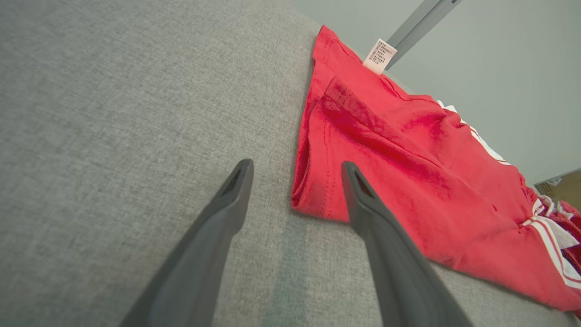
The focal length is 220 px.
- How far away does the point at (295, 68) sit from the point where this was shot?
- 18.0cm
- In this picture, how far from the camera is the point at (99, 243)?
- 7.5cm
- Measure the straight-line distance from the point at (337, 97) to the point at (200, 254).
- 11.9cm
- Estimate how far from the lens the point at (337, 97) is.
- 14.4cm
